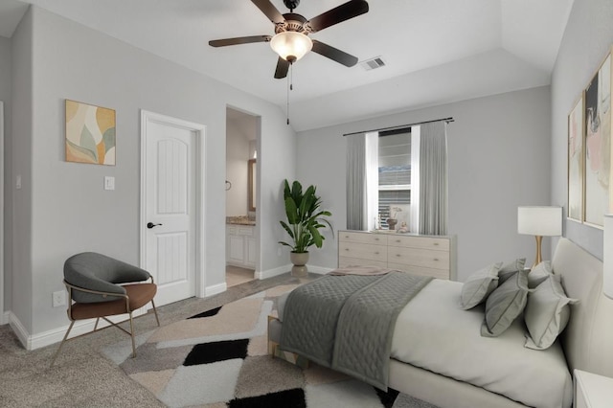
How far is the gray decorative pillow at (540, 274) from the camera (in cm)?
198.5
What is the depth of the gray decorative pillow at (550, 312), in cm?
146.6
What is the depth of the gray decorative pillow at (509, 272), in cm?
202.0
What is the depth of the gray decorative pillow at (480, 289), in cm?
185.5
